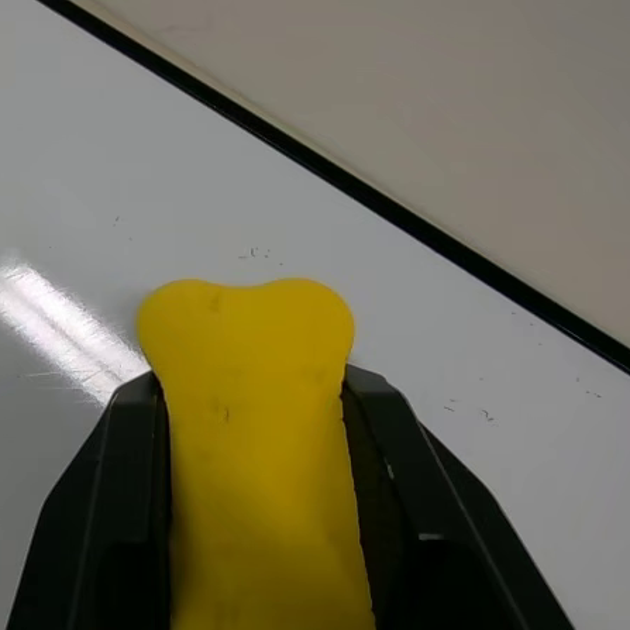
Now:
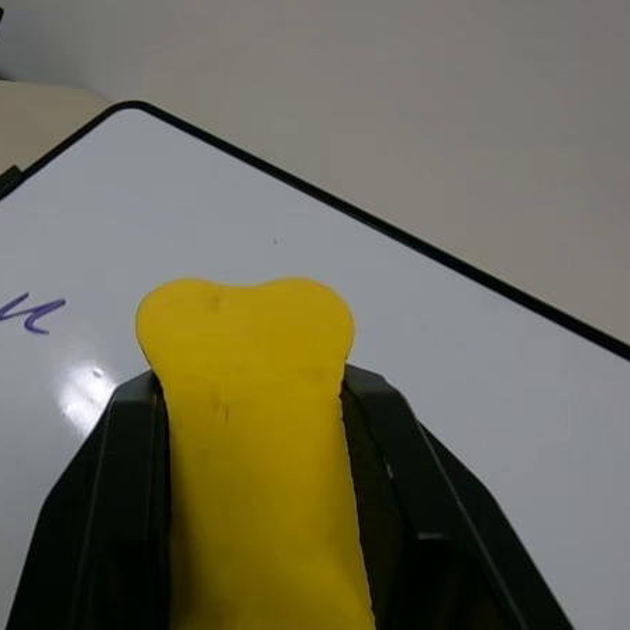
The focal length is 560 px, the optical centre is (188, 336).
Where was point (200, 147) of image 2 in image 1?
[126, 76]
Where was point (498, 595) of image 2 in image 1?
on the gripper
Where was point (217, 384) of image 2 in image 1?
moved
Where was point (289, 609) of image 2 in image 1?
moved
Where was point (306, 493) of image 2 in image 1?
moved
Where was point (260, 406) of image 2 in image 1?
moved
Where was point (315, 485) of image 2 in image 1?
moved
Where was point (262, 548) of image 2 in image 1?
moved
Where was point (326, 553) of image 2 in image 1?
moved
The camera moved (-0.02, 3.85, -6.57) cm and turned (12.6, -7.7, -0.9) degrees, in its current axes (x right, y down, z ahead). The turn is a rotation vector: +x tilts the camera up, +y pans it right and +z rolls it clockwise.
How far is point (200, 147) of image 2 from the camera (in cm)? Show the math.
Same point in image 1: (126, 76)
Lens distortion: small
Corrected for the turn = (126, 76) rotated by (-12.6, 7.7, 0.9) degrees = (206, 215)
Parallax in y = 215 - 147 = 68 px
Pixels from centre = 215 - 336 = -121 px
Depth = (focal length · move down - pixels from centre · move ahead) / parallax = (560 · 3.85 - (-121) · (-6.57)) / 68 = (2156 - 794.97) / 68 = 1361.03 / 68 = 20.0 cm
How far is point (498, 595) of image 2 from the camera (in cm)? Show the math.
Same point in image 1: it moves with the camera, so can't triangulate
Estimated depth ≈ 5.8 cm
